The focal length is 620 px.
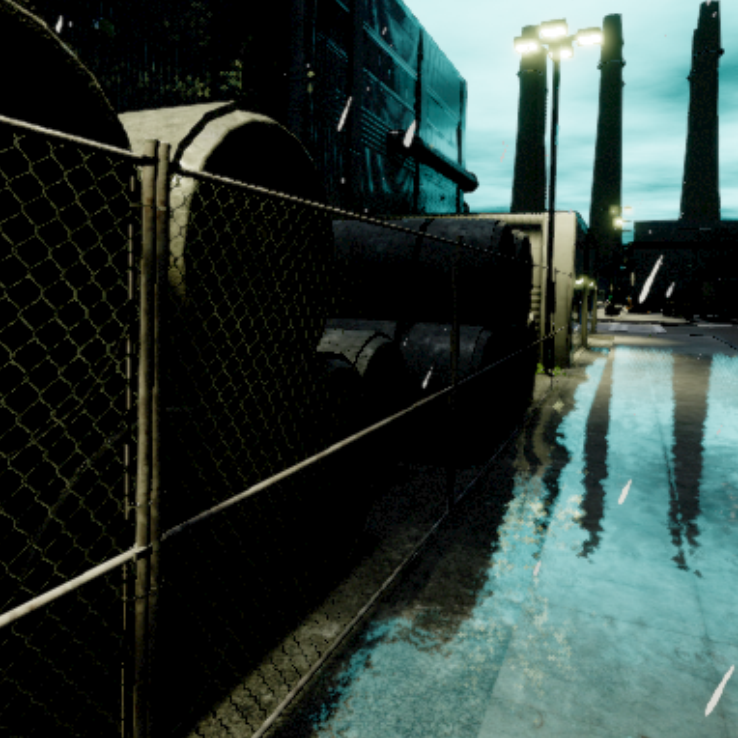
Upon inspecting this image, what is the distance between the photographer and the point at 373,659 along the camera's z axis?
177 inches

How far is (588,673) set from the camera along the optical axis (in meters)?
4.16

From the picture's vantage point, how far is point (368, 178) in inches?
957

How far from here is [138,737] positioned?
2.73 metres

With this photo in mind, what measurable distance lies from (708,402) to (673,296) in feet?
219

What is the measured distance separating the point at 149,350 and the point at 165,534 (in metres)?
0.82

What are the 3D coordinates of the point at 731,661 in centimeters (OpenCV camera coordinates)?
(238, 188, 434)

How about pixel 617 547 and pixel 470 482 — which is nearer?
pixel 617 547

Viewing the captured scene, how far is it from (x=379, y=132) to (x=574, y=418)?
1666cm

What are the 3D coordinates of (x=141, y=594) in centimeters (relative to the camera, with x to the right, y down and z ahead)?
(-93, 90, 265)

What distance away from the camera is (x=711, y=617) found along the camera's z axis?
16.0 ft

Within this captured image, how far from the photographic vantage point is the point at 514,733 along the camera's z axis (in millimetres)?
3619

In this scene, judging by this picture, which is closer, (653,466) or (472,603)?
(472,603)

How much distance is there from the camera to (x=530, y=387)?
14.2 metres

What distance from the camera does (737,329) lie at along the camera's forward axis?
47.4 m

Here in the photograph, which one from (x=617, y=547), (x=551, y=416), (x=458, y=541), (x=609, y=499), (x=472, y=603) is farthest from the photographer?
(x=551, y=416)

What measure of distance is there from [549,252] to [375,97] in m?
11.1

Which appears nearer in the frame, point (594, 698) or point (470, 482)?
point (594, 698)

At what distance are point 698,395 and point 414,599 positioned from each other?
40.0 ft

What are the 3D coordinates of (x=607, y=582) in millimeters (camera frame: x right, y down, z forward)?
(1975, 1725, 5380)

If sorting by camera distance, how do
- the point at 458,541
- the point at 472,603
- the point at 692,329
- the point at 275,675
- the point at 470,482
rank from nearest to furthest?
the point at 275,675, the point at 472,603, the point at 458,541, the point at 470,482, the point at 692,329

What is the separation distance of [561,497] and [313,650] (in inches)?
153

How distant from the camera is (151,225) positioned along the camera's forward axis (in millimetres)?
2439
